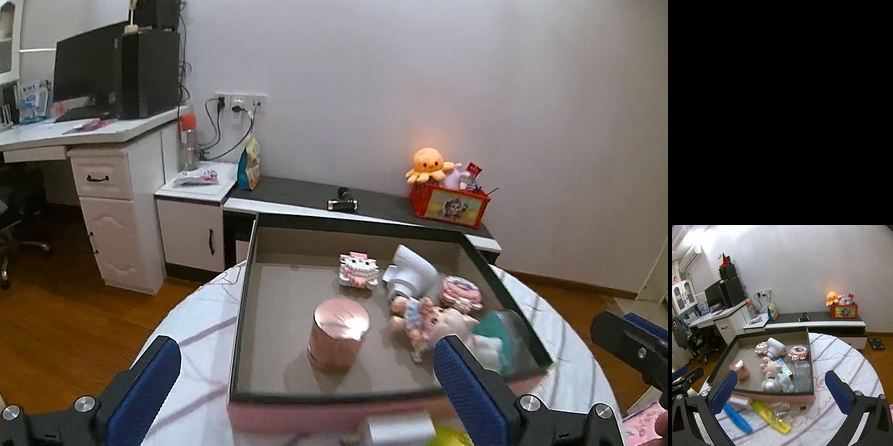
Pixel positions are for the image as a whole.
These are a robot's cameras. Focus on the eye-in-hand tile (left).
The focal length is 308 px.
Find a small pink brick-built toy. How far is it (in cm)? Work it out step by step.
Location: (359, 271)
Endpoints: (339, 269), (379, 271)
Apparent span = √((379 - 339)² + (271 - 269)²) = 40 px
Actual span ≈ 4.6 cm
Depth = focal length × actual span / apparent span = 308 × 4.6 / 40 = 35.4 cm
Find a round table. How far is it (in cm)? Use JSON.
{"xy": [192, 420], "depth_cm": 19.3}
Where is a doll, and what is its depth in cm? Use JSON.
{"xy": [426, 323], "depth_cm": 25.6}
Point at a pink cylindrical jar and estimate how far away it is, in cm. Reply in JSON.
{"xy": [339, 336], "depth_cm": 22.1}
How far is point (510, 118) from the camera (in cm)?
113.8
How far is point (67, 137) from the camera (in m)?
0.831
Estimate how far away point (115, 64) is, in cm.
86.3
